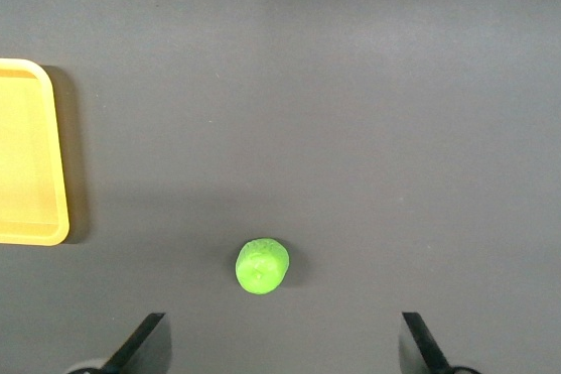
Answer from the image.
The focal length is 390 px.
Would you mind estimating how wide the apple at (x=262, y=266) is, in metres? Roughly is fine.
Looks like 0.07 m.
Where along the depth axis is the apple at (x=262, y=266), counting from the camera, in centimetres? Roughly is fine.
That's 53 cm.
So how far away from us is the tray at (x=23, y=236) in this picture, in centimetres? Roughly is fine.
58 cm, roughly.
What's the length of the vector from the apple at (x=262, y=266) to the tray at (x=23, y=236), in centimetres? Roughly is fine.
~37 cm
